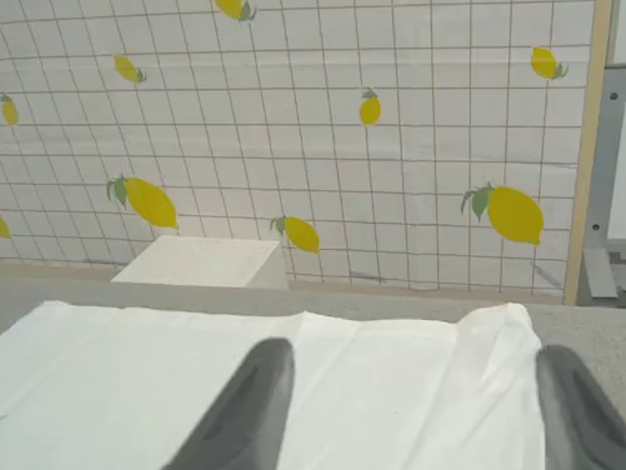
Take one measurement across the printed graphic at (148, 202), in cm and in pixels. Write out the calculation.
Actual size ≈ 11.6 cm
Edges: (115, 179), (178, 222)
Apparent size = √((178 - 115)² + (222 - 179)²) = 76 px
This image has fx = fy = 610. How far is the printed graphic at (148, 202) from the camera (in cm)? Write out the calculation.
Distance from the camera = focal length × actual size / apparent size = 610 × 11.6 / 76 = 93.1 cm
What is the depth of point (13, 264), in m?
1.092
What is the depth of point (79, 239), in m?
1.037
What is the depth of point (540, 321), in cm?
39.5
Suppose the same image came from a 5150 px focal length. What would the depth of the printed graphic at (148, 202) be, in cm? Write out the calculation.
Distance from the camera = focal length × actual size / apparent size = 5150 × 11.6 / 76 = 786.1 cm
